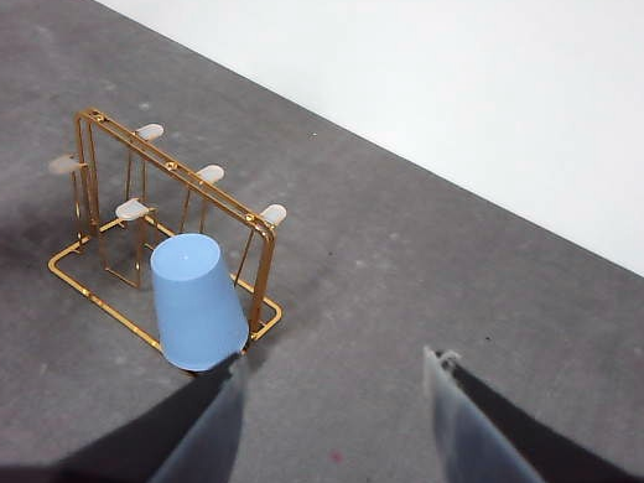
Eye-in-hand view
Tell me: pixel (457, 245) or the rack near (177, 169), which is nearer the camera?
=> The rack near (177, 169)
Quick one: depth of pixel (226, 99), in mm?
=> 892 millimeters
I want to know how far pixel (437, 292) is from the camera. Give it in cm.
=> 71 centimeters
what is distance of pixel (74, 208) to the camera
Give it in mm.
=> 660 millimeters
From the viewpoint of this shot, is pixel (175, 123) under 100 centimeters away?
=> Yes
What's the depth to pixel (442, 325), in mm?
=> 669 millimeters
